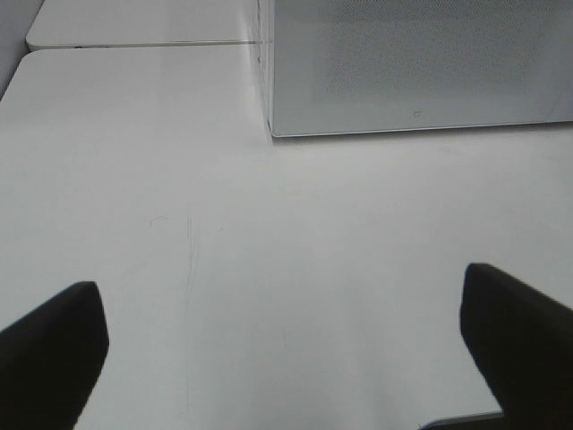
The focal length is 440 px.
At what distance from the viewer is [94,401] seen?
0.335 meters

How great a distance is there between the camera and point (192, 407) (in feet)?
1.098

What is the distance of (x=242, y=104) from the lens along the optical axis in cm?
59.7

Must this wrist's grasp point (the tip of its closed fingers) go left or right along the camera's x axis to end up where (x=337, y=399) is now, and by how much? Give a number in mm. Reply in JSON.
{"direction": "right", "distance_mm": 41}

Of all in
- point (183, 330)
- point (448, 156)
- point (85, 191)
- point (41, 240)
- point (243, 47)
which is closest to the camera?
point (183, 330)

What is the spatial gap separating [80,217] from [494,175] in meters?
0.457

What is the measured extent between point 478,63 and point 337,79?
0.506 ft

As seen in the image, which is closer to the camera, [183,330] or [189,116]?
[183,330]

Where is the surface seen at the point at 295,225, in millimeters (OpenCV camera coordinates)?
(11, 31, 457)

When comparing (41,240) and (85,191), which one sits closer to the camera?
(41,240)

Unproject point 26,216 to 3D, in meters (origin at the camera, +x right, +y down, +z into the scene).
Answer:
(-0.264, 0.021, 0.455)

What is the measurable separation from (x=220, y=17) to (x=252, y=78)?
0.193 meters

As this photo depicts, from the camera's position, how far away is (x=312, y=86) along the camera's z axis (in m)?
0.475

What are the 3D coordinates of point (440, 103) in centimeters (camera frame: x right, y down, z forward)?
(18.1, -10.7, 51.7)

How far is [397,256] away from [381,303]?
0.055 meters

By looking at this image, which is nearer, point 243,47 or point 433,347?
point 433,347

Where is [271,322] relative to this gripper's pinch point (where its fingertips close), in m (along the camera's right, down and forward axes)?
(-0.011, 0.078, 0.262)

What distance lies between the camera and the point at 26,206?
0.464m

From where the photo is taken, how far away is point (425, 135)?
1.831 feet

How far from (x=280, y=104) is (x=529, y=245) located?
11.65 inches

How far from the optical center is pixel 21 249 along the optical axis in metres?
0.427

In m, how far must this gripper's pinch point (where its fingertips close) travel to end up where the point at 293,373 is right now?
0.258

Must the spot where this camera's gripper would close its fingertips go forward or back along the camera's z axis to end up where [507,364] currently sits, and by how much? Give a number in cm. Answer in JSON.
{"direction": "back", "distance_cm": 1.9}

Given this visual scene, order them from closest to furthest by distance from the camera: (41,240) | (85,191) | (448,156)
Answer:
(41,240)
(85,191)
(448,156)

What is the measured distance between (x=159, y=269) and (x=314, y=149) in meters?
0.232

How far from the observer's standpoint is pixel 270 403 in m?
0.338

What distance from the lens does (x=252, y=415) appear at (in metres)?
0.332
